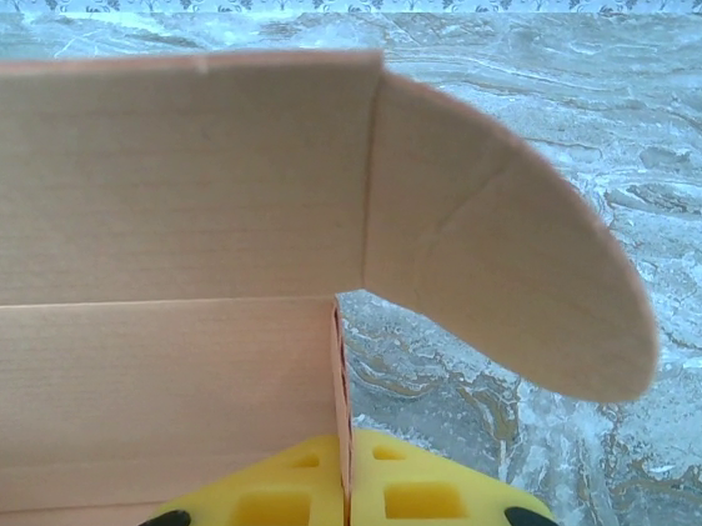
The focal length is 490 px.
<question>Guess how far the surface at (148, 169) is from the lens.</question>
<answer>6.0 cm</answer>
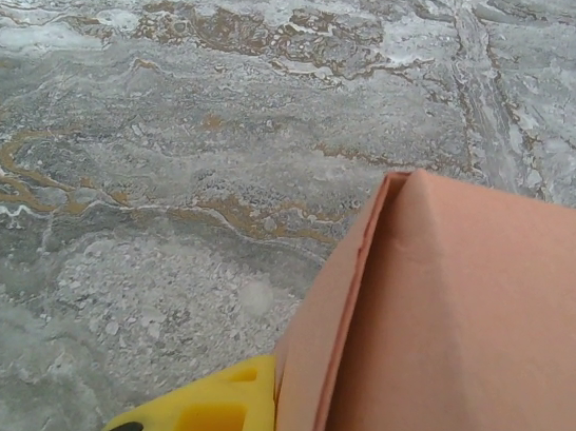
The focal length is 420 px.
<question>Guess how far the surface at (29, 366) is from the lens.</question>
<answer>11.9 cm</answer>
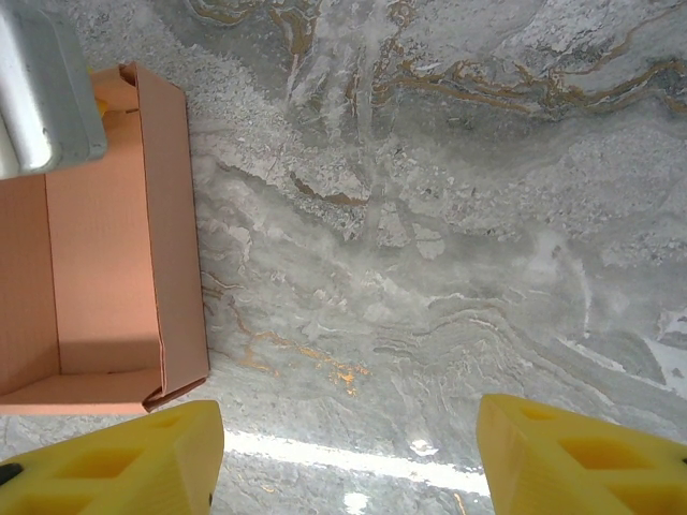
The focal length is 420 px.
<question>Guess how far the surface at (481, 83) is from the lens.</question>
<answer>17.5 cm</answer>
